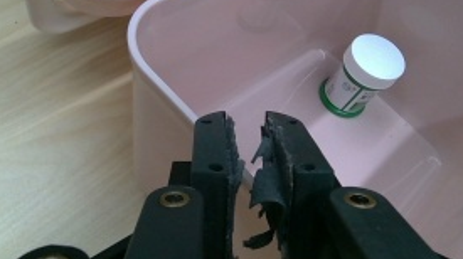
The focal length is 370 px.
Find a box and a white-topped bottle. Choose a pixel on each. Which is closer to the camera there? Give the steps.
Box: at (457, 143), depth ≈ 27.3 cm
White-topped bottle: at (372, 68), depth ≈ 24.6 cm
Depths: 24.6 < 27.3
Closer to the camera: white-topped bottle
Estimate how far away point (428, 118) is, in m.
0.282
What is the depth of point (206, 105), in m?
0.254
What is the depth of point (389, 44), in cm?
25.7
